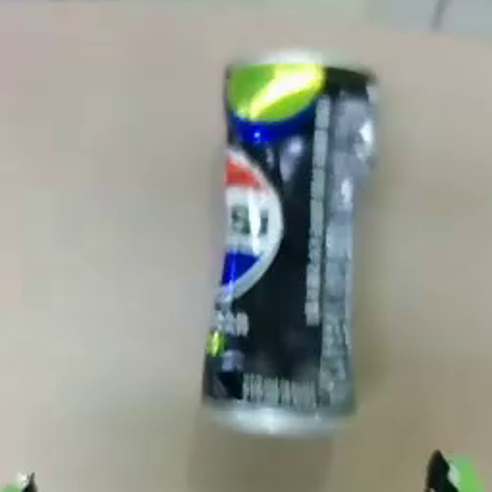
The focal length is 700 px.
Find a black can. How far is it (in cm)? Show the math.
Position in the image: (286, 244)
Edge pixels: (276, 430), (304, 57)
Span in the image = √((304 - 276)² + (430 - 57)²) = 374 px
Actual span ≈ 11.5 cm
Depth = focal length × actual span / span in the image = 700 × 11.5 / 374 = 21.5 cm
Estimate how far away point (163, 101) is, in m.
0.256
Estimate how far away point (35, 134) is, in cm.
26.2
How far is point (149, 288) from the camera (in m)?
0.259
